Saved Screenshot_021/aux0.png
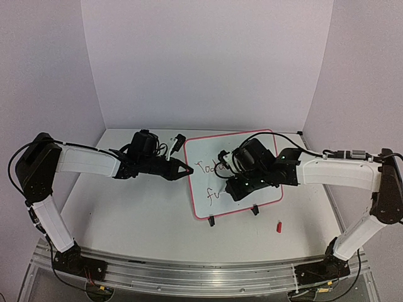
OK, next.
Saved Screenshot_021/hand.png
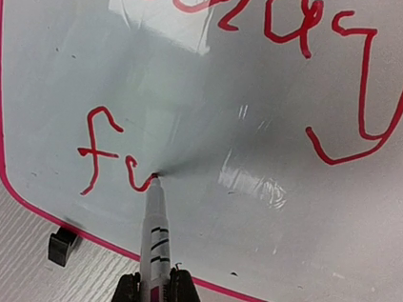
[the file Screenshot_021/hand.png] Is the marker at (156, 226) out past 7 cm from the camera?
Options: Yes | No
Yes
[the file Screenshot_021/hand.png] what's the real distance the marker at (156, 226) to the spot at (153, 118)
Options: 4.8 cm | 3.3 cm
4.8 cm
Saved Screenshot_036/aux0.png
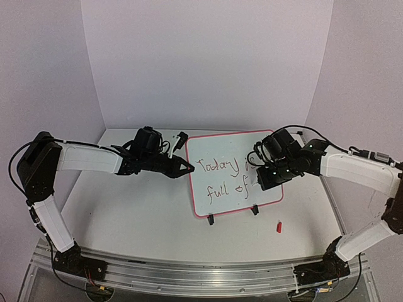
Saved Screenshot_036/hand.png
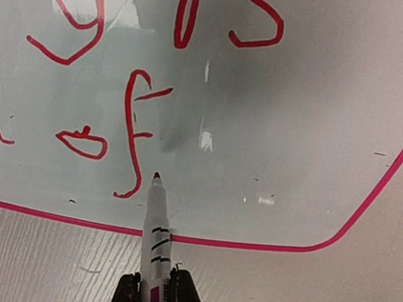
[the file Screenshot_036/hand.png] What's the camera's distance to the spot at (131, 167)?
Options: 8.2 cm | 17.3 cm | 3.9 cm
17.3 cm
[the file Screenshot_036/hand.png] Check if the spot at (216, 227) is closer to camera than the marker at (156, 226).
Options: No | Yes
No
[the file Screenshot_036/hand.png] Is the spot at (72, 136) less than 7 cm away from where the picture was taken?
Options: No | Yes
No
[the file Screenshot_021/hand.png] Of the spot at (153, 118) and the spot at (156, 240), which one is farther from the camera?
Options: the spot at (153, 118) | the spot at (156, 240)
the spot at (153, 118)
